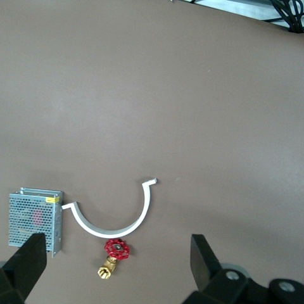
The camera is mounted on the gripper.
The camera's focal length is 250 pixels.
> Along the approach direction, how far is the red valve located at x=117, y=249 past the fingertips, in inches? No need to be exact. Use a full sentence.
Ignoring sideways offset, the red valve located at x=117, y=249 is ahead of the fingertips along the approach axis by 12 inches.
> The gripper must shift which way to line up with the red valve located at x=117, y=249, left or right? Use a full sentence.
With respect to the fingers, the red valve located at x=117, y=249 is located on the left.
